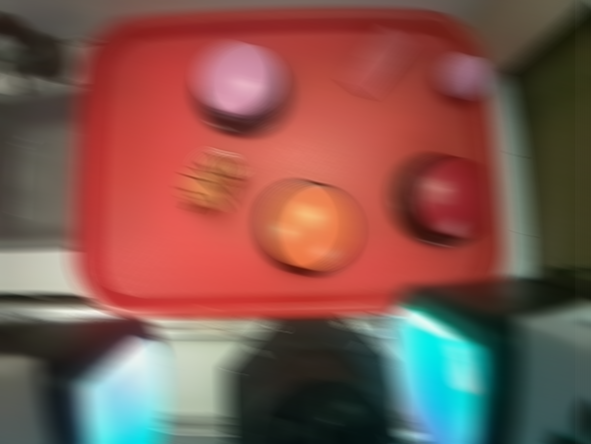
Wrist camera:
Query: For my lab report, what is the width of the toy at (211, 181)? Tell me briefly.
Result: Somewhere near 3.9 centimeters.
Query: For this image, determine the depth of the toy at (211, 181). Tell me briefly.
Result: It's roughly 27.0 centimeters from the lens.
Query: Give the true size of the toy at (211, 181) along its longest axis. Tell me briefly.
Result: Best guess, 6.4 centimeters.
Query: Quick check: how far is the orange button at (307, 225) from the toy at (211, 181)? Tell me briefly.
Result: Straight line: 9.3 centimeters.
